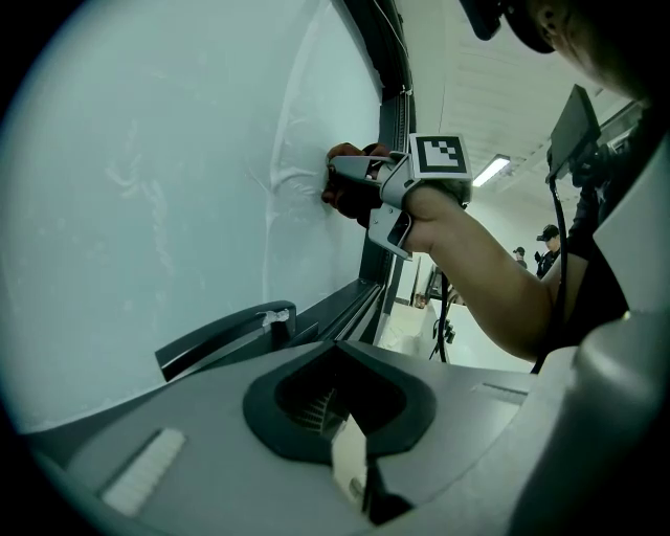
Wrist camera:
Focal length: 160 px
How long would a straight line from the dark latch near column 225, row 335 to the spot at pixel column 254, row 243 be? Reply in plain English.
The direct distance between the dark latch near column 225, row 335 and the spot at pixel column 254, row 243 works out to 0.095 m.
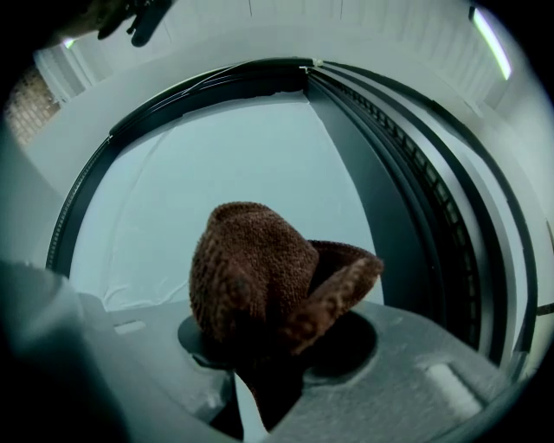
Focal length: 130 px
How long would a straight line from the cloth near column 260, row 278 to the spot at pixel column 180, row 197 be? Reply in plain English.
The direct distance between the cloth near column 260, row 278 and the spot at pixel column 180, row 197 works out to 0.169 m.
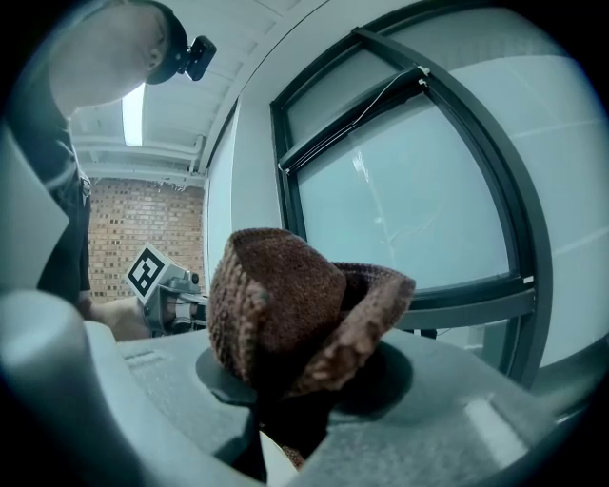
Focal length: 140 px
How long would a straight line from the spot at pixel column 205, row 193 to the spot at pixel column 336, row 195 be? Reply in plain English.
The direct distance between the spot at pixel column 205, row 193 and the spot at pixel column 336, row 195 works out to 1.562 m.
